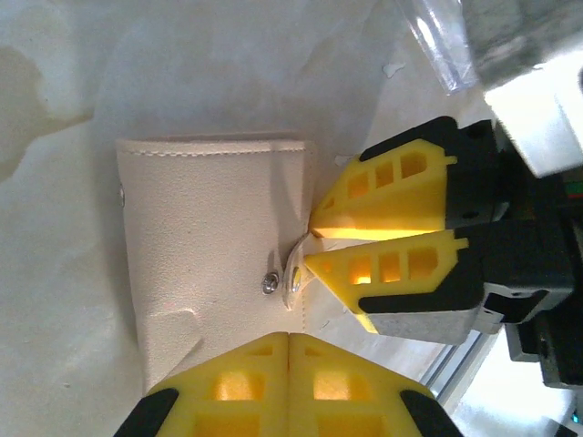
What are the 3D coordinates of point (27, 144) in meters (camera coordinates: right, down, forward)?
(-0.070, -0.021, 0.097)

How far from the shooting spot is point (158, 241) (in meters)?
0.10

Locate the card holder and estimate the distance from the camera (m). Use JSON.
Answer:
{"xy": [210, 246], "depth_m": 0.116}

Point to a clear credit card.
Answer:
(435,46)

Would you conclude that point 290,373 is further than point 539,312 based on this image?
No

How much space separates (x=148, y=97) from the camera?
113 millimetres

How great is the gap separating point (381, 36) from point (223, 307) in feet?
0.46

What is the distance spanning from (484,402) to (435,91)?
0.33 m

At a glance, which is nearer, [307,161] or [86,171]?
[86,171]

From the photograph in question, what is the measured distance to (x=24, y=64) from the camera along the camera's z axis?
0.304 feet

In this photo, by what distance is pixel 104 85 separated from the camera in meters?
0.10

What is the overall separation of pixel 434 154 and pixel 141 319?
0.11m

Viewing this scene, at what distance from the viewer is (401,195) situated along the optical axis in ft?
0.44

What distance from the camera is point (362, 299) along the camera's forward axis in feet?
0.40

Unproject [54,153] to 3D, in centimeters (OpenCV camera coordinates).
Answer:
(-6.6, -1.9, 10.1)

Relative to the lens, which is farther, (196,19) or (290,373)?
(196,19)

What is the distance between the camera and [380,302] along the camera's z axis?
11.8 cm

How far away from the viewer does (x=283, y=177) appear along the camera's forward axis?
132 mm

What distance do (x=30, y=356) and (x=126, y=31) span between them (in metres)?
0.10
